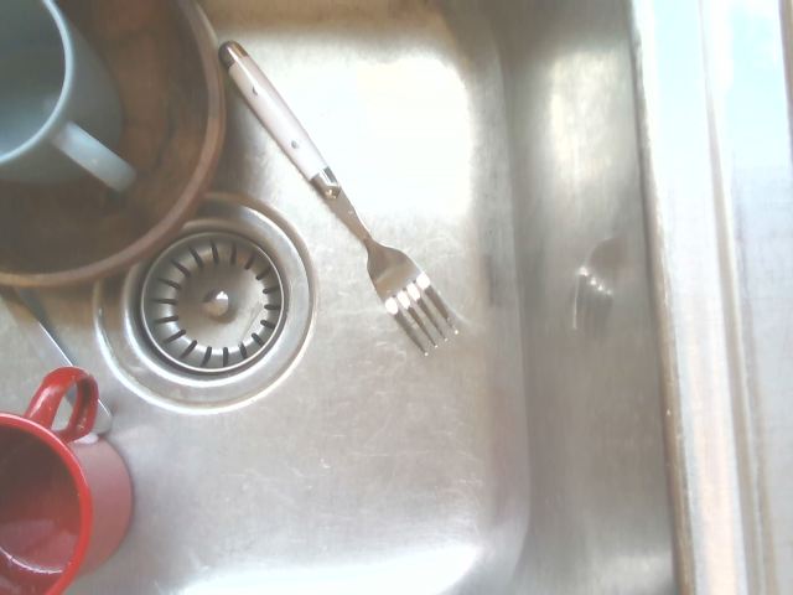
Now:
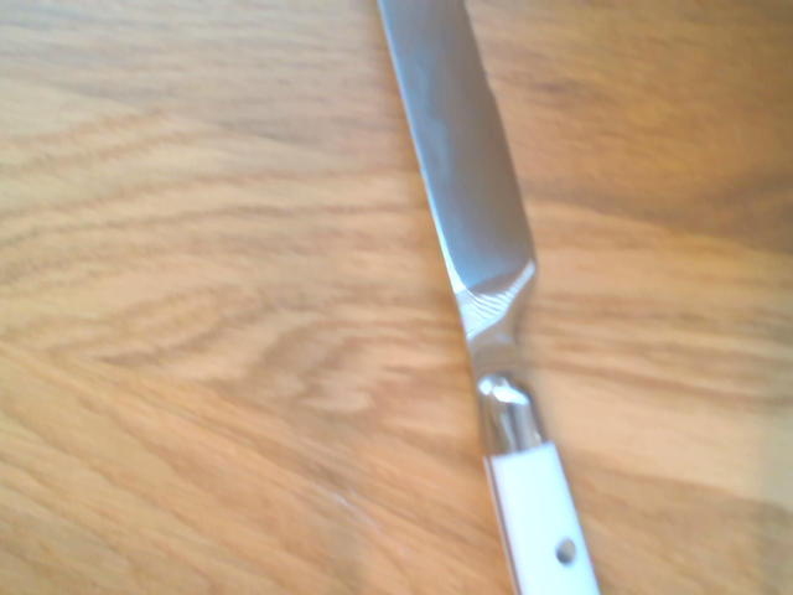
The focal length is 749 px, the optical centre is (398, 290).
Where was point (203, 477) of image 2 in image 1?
out of view
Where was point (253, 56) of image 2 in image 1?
out of view
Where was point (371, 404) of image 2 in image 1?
out of view
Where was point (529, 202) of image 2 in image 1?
out of view
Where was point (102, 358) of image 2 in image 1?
out of view
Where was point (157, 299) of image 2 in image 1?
out of view
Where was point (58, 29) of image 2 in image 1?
out of view
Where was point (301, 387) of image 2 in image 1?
out of view
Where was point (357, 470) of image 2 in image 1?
out of view
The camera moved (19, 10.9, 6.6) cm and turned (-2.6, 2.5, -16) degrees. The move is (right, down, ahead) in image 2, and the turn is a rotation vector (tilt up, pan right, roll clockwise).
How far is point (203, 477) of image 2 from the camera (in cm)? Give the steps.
In image 1: out of view, so can't triangulate
Depth ≈ 14.8 cm
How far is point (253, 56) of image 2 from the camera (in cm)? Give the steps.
In image 1: out of view, so can't triangulate
Depth ≈ 15.0 cm
